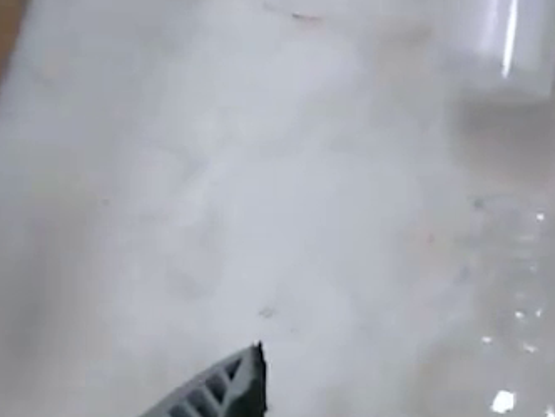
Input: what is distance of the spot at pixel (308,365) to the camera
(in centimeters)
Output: 16.5 cm
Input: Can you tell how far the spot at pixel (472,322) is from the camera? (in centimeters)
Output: 15.1 cm
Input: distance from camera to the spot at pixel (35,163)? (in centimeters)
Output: 17.7 cm
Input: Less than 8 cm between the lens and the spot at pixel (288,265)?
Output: no
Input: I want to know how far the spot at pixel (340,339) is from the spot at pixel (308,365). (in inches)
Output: 0.4 in
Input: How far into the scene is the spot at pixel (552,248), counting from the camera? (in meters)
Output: 0.144 m
